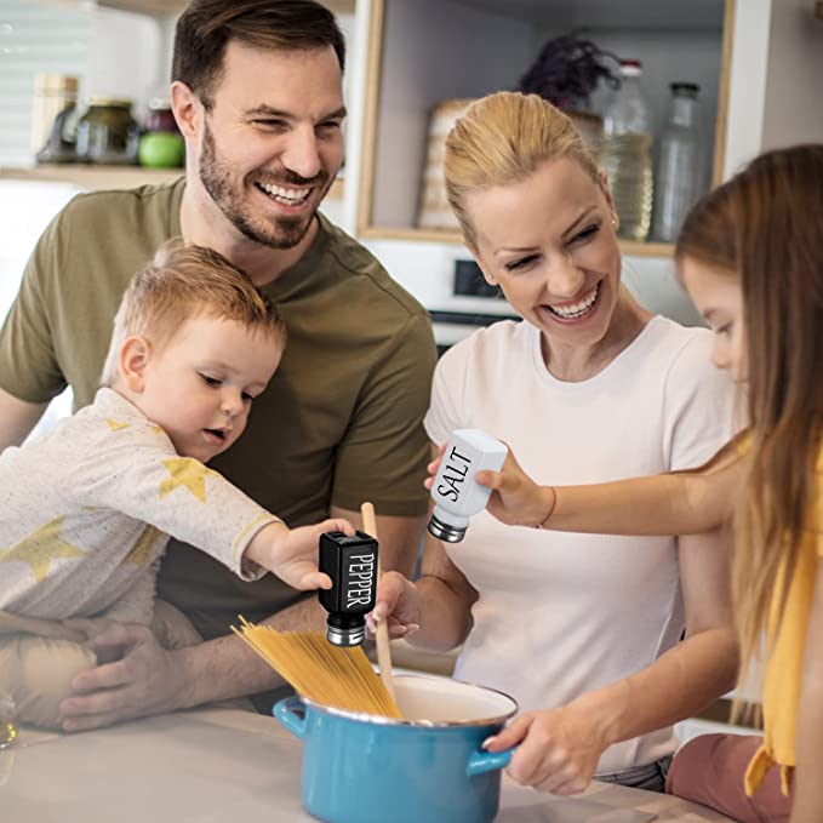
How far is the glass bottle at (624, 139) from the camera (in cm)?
254.1
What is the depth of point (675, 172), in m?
2.562
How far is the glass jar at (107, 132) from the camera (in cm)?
296.9
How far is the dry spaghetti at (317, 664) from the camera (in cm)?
119.3
